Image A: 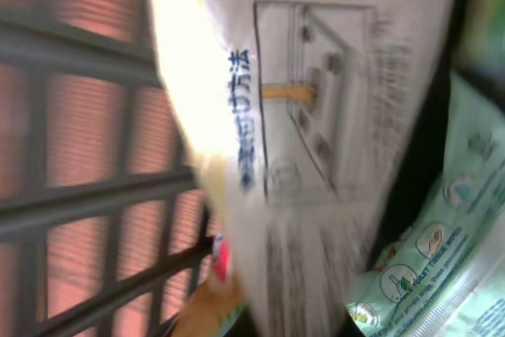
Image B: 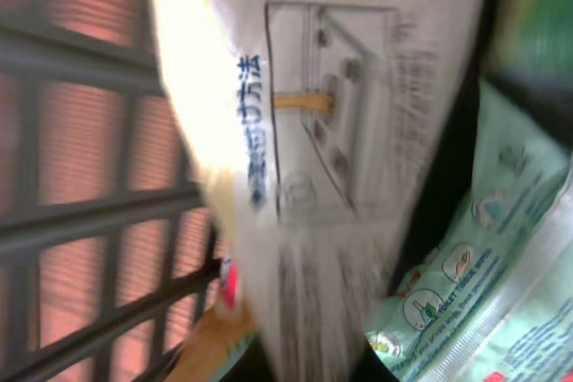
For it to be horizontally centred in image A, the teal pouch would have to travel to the left.
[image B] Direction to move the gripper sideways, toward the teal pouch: right.
